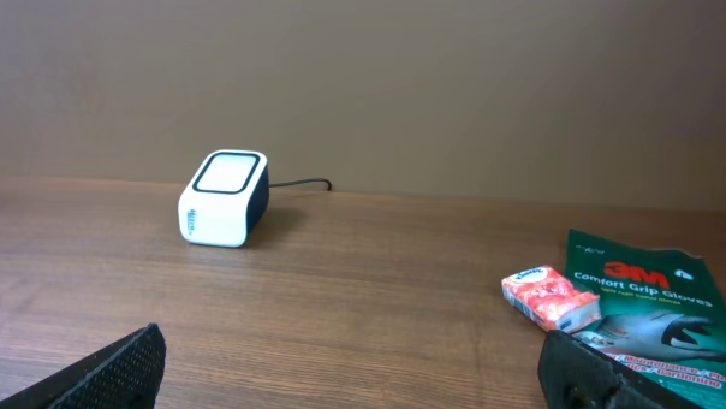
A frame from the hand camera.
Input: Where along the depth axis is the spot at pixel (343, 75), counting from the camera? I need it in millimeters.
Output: The spot at pixel (343, 75) sits about 557 millimeters away.
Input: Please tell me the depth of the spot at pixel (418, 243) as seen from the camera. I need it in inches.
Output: About 19.6 inches.
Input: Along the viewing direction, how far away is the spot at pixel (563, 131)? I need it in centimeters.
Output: 56.2 centimeters.
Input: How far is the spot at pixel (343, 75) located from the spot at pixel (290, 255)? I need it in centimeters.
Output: Estimated: 26.9 centimeters.
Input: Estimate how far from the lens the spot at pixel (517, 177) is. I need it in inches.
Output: Somewhere near 23.5 inches.
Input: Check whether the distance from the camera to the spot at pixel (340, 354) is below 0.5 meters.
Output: Yes.
